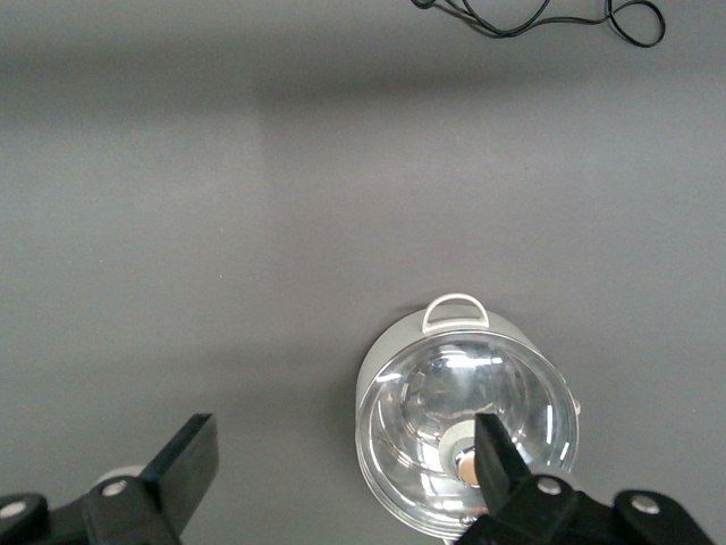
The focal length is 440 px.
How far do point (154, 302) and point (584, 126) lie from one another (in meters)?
0.610

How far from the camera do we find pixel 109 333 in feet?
1.966

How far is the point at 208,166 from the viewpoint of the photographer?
56.9 cm

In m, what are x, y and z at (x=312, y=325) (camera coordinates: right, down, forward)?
(-0.072, 0.069, 0.593)

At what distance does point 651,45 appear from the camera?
1.781ft

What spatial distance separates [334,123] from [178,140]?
0.203m

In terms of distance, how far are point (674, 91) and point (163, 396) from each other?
785mm

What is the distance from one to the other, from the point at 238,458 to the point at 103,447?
19.4cm

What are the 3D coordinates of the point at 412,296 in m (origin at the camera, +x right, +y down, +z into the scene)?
(0.062, 0.030, 0.586)

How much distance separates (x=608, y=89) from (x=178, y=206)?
1.877 ft

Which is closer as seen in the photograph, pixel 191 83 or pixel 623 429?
pixel 191 83

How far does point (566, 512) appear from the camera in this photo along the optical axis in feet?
0.314

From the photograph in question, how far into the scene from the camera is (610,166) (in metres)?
0.561

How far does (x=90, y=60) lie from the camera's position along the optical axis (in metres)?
0.554

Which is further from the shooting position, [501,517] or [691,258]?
[691,258]

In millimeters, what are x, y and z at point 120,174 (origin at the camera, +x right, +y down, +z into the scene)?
(-322, -131, 571)

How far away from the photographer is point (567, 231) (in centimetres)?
57.2

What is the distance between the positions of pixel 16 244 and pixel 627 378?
0.849 m

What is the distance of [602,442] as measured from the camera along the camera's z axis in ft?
1.997

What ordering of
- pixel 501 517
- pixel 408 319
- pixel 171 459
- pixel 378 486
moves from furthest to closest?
pixel 408 319 → pixel 378 486 → pixel 171 459 → pixel 501 517

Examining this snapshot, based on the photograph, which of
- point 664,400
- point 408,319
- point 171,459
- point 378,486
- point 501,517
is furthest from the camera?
point 664,400

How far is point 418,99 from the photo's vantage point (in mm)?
555
